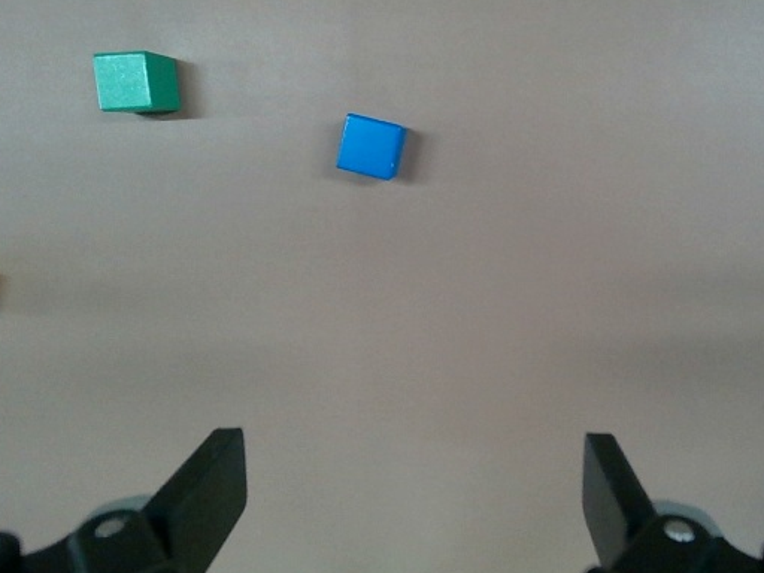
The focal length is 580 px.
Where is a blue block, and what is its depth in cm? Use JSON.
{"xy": [370, 151], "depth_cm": 51.0}
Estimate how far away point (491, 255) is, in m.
0.568
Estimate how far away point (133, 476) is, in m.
0.621
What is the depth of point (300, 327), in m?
0.587
